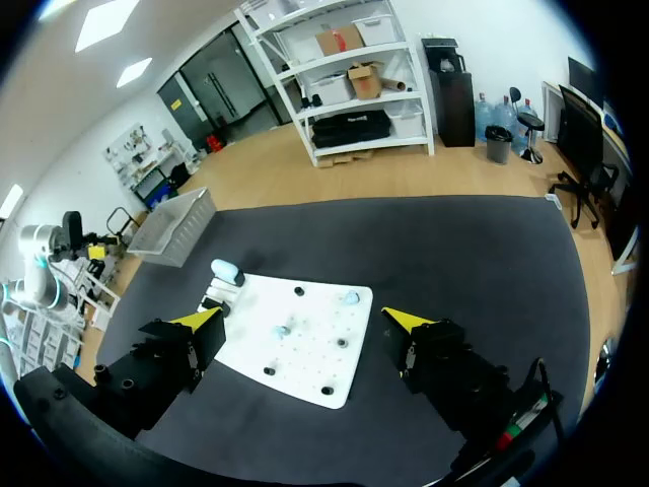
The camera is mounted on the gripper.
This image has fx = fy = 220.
How far into the scene is point (455, 201), counting from the camera? 0.31 metres.
What's the distance to point (204, 131) from the camera position? 3.88 metres.
Estimate depth: point (322, 121). 1.88 metres.
What distance separates point (219, 67) from the camera? 2.71 metres.
Distance of point (219, 67) relative to point (268, 59)? 2.51 metres.
Point (268, 59) and point (328, 275): which of them is farther from the lens? Point (268, 59).
